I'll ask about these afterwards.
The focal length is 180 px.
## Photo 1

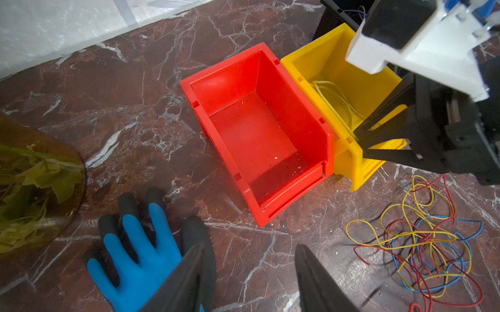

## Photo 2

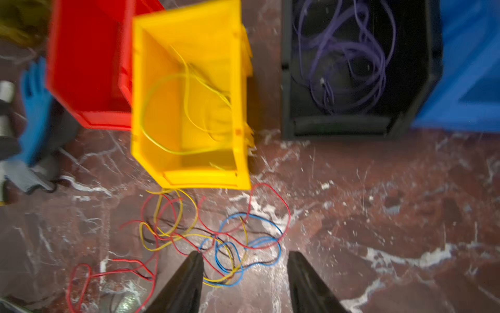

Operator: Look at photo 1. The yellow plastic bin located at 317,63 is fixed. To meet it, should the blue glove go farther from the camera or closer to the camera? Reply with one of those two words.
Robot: farther
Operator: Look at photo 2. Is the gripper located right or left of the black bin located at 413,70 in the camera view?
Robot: left
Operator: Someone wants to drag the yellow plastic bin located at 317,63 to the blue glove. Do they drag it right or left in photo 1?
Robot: left
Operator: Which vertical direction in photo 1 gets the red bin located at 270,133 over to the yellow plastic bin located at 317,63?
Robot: up
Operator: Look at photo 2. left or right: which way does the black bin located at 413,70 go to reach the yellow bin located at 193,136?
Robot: left
